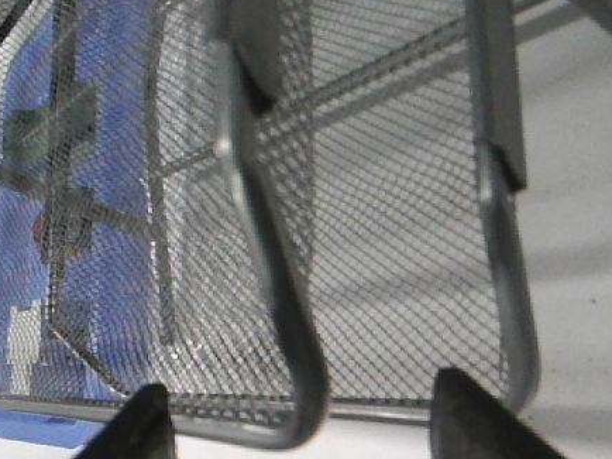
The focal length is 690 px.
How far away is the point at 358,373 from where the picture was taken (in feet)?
0.847

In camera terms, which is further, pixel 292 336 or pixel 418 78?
pixel 418 78

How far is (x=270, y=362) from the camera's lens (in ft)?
0.442

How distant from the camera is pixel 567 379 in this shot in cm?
19.3

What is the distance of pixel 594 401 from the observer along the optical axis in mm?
187

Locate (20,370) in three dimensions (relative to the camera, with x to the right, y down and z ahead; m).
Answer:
(-0.111, 0.055, 0.270)

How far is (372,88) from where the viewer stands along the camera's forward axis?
0.852ft

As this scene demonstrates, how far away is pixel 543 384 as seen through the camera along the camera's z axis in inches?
7.84

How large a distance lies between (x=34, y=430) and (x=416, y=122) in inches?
14.74

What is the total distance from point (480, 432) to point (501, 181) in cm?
5.7

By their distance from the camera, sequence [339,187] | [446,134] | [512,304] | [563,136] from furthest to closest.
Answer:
[339,187] → [446,134] → [563,136] → [512,304]

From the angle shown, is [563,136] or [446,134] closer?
[563,136]

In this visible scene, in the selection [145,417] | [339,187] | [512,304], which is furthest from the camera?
[339,187]

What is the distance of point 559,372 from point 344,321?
89 mm

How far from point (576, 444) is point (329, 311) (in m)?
0.107

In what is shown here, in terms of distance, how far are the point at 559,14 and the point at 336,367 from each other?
0.475 ft

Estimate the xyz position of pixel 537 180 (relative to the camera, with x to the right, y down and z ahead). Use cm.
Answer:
(6.9, -1.5, 20.9)

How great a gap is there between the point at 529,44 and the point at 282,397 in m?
0.142

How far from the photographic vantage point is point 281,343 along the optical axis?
10.6 centimetres

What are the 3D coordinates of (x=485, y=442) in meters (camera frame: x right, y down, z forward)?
(0.022, 0.027, 0.087)

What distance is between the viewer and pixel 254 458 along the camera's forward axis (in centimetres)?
30.3

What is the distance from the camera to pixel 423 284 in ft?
0.771
